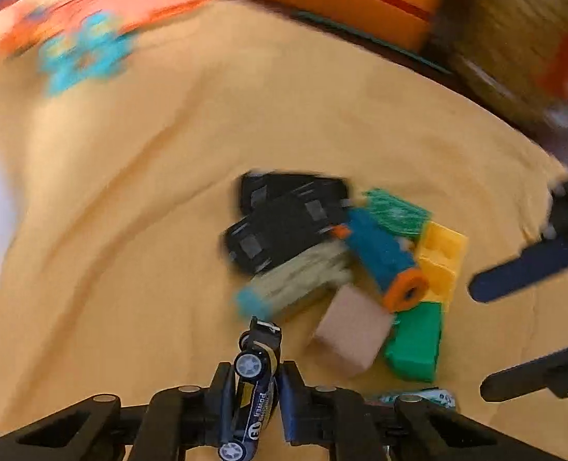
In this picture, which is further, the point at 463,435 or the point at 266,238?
the point at 266,238

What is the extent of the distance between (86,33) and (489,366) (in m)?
0.35

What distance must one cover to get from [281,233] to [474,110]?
224 millimetres

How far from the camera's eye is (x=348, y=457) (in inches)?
2.67

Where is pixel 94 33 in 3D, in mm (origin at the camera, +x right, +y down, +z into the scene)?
(-137, -154, 239)

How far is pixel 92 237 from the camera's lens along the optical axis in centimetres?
19.7

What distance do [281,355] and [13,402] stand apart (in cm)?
14.0

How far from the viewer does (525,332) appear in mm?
200

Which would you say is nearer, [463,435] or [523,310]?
[463,435]

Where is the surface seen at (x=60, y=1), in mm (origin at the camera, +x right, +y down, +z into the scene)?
(-164, -186, 224)

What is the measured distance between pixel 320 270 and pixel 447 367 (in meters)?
0.09

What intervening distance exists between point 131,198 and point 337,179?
11.8 centimetres

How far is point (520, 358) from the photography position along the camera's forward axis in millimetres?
191

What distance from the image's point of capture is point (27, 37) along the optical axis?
226mm

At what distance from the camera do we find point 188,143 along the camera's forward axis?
0.24m

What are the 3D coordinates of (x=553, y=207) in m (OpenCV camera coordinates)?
(0.136, -0.017, 0.161)

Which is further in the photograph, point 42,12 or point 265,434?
point 42,12

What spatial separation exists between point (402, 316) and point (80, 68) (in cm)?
29.5

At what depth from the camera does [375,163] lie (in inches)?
9.70

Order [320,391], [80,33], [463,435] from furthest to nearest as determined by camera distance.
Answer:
[80,33] > [320,391] > [463,435]

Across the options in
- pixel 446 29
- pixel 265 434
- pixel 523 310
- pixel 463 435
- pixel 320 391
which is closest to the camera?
pixel 463 435

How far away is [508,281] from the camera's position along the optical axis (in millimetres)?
159

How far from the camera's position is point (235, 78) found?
0.869ft
